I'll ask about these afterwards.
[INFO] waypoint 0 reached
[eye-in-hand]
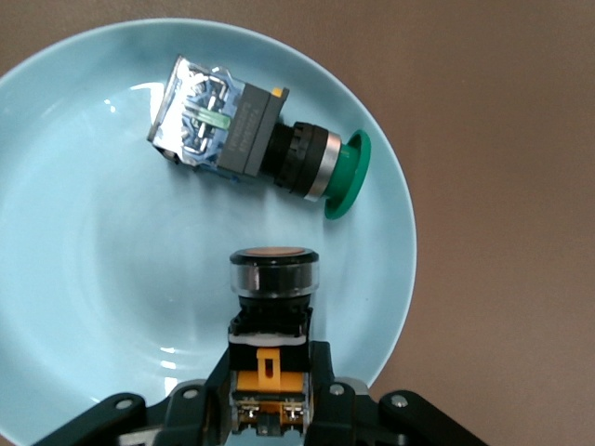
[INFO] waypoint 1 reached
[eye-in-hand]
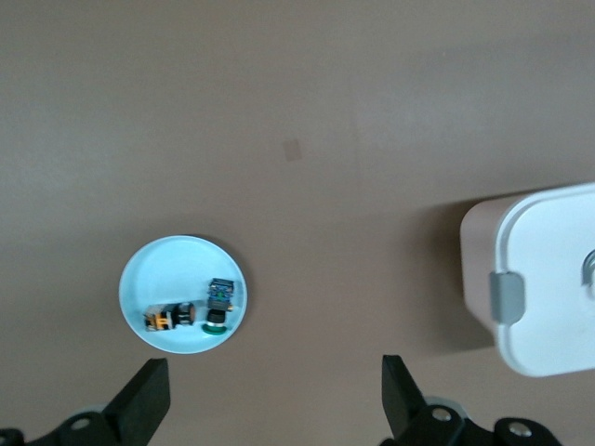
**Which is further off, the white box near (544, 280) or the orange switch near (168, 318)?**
Between the white box near (544, 280) and the orange switch near (168, 318), the one lying at greater depth is the orange switch.

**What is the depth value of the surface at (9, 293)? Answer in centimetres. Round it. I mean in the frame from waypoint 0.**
The surface at (9, 293) has a depth from the camera of 14 centimeters.

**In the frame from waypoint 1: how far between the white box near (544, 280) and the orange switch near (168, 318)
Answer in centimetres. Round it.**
Straight-line distance, the white box near (544, 280) to the orange switch near (168, 318): 49 centimeters.

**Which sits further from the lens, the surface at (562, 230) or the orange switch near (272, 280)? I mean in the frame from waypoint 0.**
Of the pair the orange switch near (272, 280) and the surface at (562, 230), the one farther out is the surface at (562, 230).

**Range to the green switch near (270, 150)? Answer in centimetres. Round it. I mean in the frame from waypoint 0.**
The image puts the green switch near (270, 150) at a depth of 13 centimeters.

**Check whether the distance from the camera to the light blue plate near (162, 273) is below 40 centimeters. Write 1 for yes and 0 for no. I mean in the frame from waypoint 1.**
0

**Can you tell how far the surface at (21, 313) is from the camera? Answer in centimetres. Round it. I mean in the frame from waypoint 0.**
The depth at the surface at (21, 313) is 14 centimeters.

